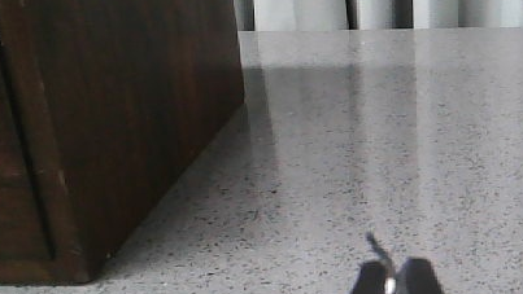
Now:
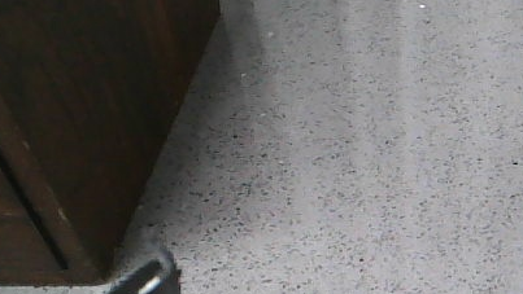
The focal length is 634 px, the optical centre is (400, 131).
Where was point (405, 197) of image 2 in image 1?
[419, 220]
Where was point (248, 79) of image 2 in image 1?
[265, 141]
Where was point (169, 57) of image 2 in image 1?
[191, 103]
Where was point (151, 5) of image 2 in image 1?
[180, 44]
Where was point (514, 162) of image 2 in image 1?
out of view
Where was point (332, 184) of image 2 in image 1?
[343, 211]
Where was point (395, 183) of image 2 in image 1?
[408, 210]
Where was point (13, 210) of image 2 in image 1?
[14, 164]
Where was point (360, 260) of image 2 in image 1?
hidden
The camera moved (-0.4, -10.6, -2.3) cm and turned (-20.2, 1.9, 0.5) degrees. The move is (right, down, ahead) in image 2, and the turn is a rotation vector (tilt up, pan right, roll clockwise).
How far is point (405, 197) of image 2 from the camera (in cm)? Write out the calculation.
Same point in image 1: (419, 220)
Lens distortion: small
With the camera's turn undone = (419, 220) rotated by (20.2, -1.9, -0.5) degrees = (398, -6)
Shift in y = -6 - 197 = -203 px
Pixels from centre = -6 - 131 = -137 px
Depth = (focal length × move down - pixels from centre × move ahead) / shift = (634 × (-10.6) - (-137) × (-2.3)) / (-203) = (-6720.4 - 315.1) / (-203) = -7035.5 / (-203) = 34.7 cm
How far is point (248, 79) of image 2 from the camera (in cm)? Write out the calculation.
Same point in image 1: (265, 141)
Lens distortion: small
With the camera's turn undone = (265, 141) rotated by (20.2, -1.9, -0.5) degrees = (233, -90)
Shift in y = -90 - 79 = -169 px
Pixels from centre = -90 - 131 = -221 px
Depth = (focal length × move down - pixels from centre × move ahead) / shift = (634 × (-10.6) - (-221) × (-2.3)) / (-169) = (-6720.4 - 508.3) / (-169) = -7228.7 / (-169) = 42.8 cm
